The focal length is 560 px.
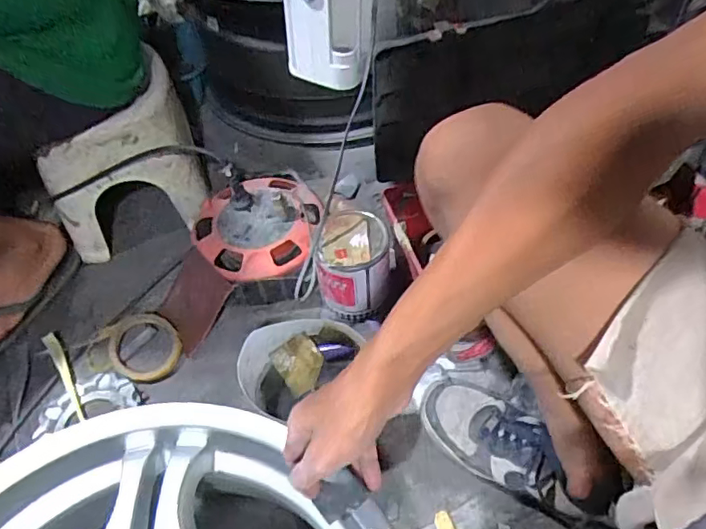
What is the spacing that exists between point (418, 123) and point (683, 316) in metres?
0.439

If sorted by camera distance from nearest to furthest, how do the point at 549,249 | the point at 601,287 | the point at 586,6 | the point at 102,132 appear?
1. the point at 549,249
2. the point at 601,287
3. the point at 586,6
4. the point at 102,132

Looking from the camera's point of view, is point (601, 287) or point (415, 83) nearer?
point (601, 287)

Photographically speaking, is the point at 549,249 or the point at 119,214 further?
the point at 119,214

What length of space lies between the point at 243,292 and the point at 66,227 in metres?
0.288

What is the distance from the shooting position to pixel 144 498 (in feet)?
1.675

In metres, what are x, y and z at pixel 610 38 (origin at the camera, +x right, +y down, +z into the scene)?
(0.315, -0.277, 0.682)

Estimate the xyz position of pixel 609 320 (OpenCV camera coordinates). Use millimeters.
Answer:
(178, 39, 389)

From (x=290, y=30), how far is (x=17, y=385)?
23.91 inches

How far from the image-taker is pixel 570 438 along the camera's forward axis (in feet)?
1.788

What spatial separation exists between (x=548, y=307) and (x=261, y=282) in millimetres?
451

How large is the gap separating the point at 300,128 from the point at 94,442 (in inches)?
26.01

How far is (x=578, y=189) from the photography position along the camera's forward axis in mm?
329

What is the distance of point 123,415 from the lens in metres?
0.519

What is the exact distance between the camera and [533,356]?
489 millimetres

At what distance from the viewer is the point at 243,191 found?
831 mm

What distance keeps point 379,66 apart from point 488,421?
430 mm

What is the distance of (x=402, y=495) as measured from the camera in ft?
2.136

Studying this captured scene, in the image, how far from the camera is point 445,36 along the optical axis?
0.598 m

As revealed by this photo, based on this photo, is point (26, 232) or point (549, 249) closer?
point (549, 249)

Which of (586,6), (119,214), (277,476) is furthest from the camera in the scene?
(119,214)

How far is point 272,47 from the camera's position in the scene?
0.906 m

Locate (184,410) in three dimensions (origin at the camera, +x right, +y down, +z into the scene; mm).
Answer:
(-157, 136, 519)
